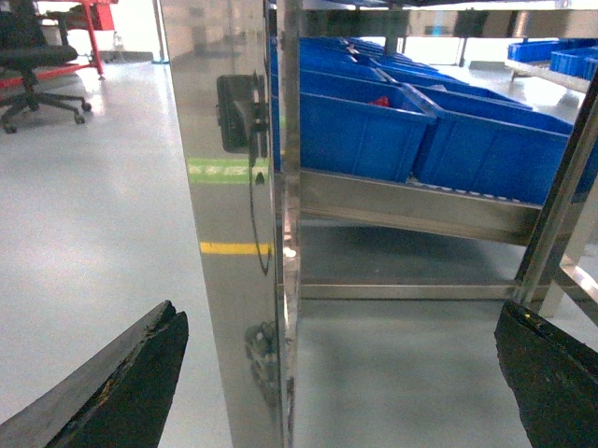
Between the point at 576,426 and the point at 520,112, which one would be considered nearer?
the point at 576,426

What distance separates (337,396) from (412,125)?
57.4cm

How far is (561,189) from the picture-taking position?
762mm

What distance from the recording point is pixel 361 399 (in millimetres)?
701

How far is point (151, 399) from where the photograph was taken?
0.08m

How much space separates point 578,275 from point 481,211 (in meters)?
0.23

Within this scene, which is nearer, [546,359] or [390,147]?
[546,359]

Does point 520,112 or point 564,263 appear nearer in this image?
point 564,263

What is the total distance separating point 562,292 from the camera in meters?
0.82

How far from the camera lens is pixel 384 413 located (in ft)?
2.23

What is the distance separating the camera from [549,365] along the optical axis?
0.08m

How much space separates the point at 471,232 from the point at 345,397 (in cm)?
48.3

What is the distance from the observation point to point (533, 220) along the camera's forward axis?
0.88 meters

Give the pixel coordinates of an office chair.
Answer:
(24, 56)

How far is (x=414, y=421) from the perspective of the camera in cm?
66.8

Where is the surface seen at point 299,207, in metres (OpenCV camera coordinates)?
(-0.015, -0.047, 0.723)

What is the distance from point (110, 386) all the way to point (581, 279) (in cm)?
88.4

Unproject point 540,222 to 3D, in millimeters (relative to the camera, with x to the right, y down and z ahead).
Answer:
(517, -20, 823)
